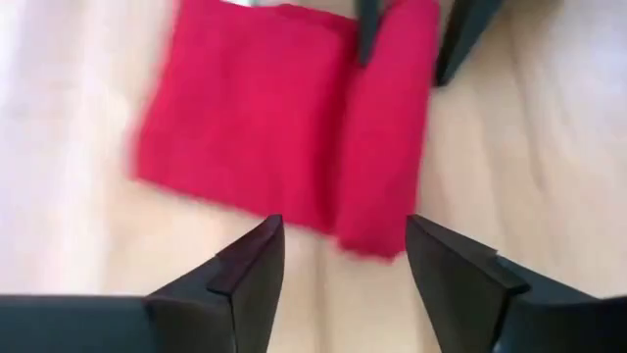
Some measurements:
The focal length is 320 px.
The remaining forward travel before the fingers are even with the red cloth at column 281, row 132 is 7 centimetres.
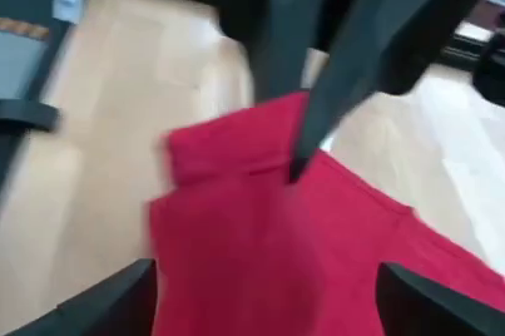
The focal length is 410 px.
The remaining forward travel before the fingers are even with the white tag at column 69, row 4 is 36 centimetres.
